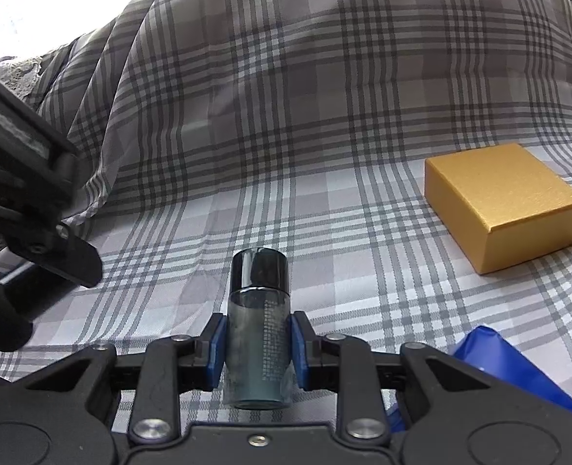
(1) distance from camera to the spot at pixel (100, 363), in millimetres? No need to be exact.
Solution: approximately 73 millimetres
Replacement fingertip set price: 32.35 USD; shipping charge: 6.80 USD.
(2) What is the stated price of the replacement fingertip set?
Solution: 32.35 USD
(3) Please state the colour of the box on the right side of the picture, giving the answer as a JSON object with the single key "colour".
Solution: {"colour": "gold"}
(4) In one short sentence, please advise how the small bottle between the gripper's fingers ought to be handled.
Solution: Grip it gently and keep it upright, as it may be breakable.
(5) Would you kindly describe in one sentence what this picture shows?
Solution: A black gripper with blue fingertips is positioned around a small capped bottle on plaid fabric, with a box and a shiny blue item nearby.
